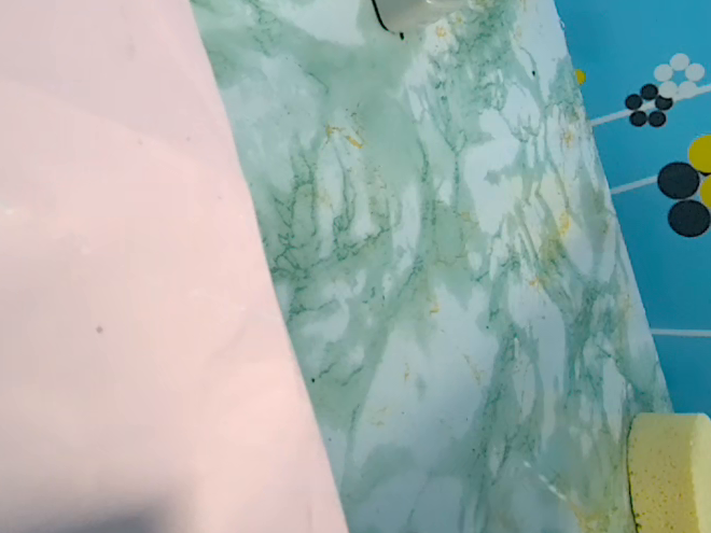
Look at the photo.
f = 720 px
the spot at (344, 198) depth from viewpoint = 0.287 meters
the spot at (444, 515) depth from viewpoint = 0.309 meters
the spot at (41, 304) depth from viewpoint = 0.084 meters
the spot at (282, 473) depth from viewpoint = 0.120 meters
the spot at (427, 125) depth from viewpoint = 0.357 meters
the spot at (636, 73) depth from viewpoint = 0.616 meters
